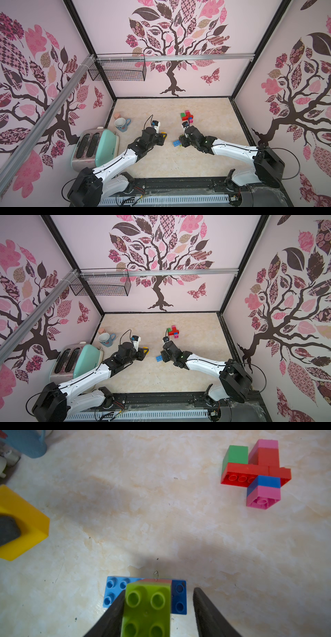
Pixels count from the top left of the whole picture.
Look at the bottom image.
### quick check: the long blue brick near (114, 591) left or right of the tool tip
Left, no doubt.

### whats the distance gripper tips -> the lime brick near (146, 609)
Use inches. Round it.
Distance is 1 inch.

